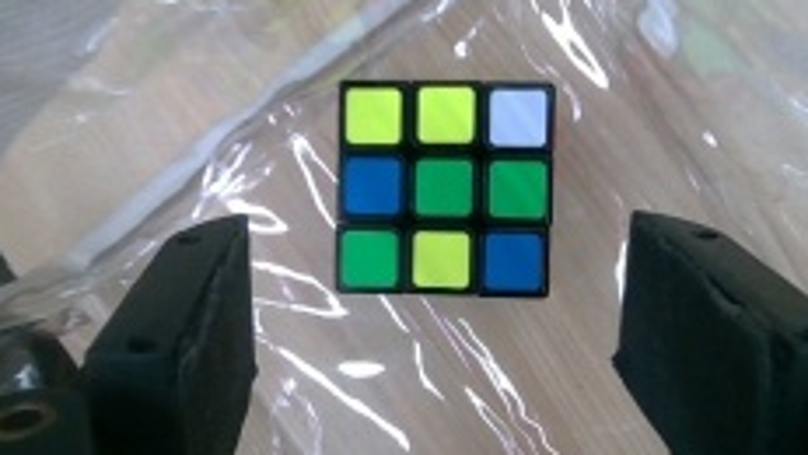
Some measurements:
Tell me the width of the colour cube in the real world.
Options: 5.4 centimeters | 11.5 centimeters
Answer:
5.4 centimeters
